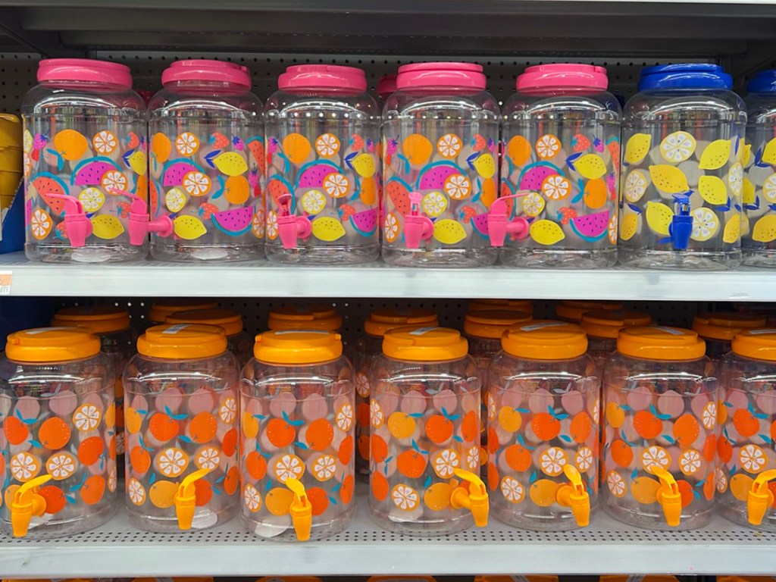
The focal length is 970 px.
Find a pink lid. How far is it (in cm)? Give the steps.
Location: (85, 71)
Edge pixels: (38, 67), (131, 75)
Size in the image = √((131 − 38)² + (75 − 67)²) = 93 px
True size ≈ 12.3 cm
Depth = focal length × true size ÷ size in the image = 970 × 12.3 ÷ 93 = 128.3 cm
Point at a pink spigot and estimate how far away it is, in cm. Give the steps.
Location: (417, 223)
Edge pixels: (415, 192), (417, 248)
Size in the image = √((417 − 415)² + (248 − 192)²) = 56 px
True size ≈ 7.0 cm
Depth = focal length × true size ÷ size in the image = 970 × 7.0 ÷ 56 = 121.2 cm
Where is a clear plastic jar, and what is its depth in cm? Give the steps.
Location: (297, 436)
Edge pixels: (297, 540), (298, 330)
Size in the image = √((298 − 297)² + (540 − 330)²) = 210 px
True size ≈ 27.4 cm
Depth = focal length × true size ÷ size in the image = 970 × 27.4 ÷ 210 = 126.6 cm
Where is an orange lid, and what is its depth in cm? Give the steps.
Location: (52, 345)
Edge pixels: (5, 347), (99, 342)
Size in the image = √((99 − 5)² + (347 − 342)²) = 94 px
True size ≈ 12.2 cm
Depth = focal length × true size ÷ size in the image = 970 × 12.2 ÷ 94 = 125.9 cm
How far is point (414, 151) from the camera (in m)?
1.278
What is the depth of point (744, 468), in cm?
131.1
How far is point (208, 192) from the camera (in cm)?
129.8
